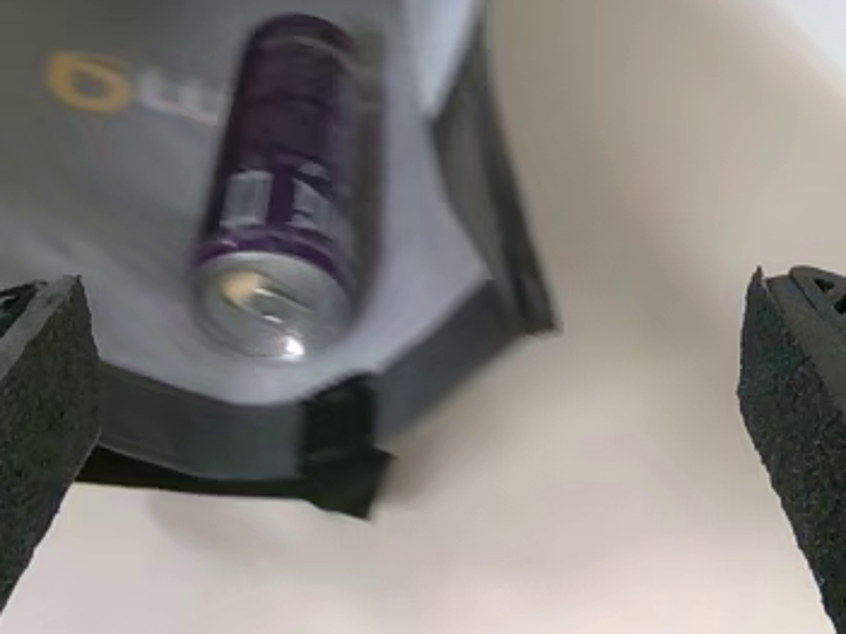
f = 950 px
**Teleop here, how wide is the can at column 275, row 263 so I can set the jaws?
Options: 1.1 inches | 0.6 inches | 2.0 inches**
2.0 inches

